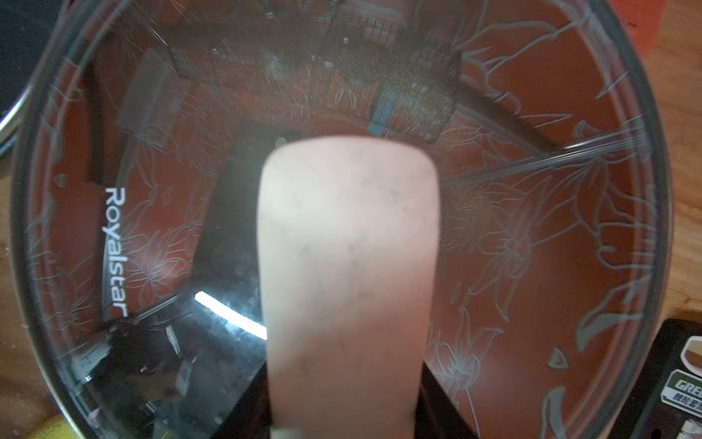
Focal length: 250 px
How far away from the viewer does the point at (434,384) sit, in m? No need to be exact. The point at (434,384) sits about 0.07 meters away.
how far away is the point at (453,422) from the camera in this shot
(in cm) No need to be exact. I'd estimate 6 centimeters.
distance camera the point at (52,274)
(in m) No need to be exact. I'd say 0.12 meters.
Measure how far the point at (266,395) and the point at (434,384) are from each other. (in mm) Close to 49 millimeters.
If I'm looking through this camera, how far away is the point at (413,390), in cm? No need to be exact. Close to 7 centimeters.
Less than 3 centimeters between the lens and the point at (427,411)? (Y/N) N
